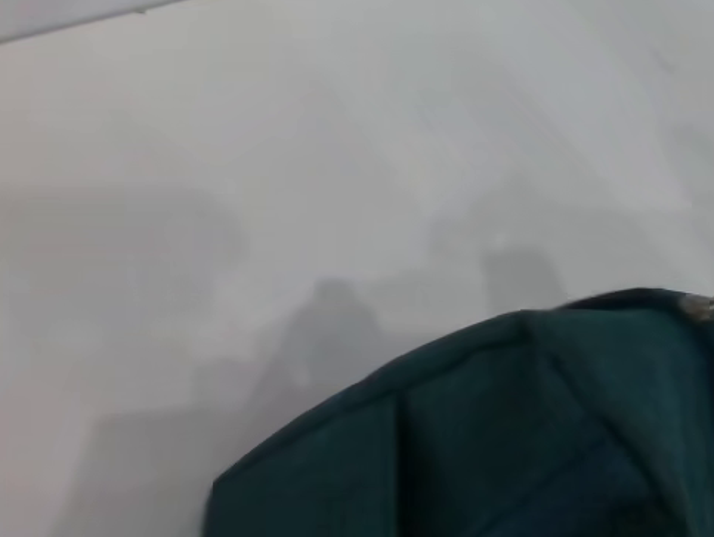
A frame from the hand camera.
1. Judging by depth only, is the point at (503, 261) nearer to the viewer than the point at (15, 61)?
No
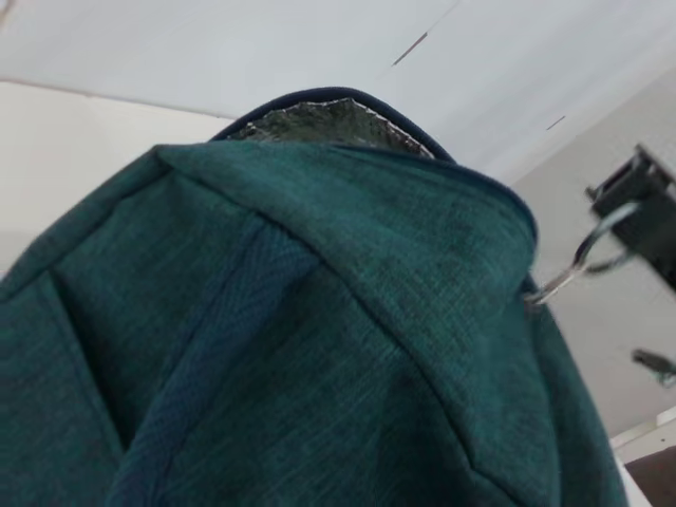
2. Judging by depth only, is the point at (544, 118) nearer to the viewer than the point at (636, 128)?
Yes
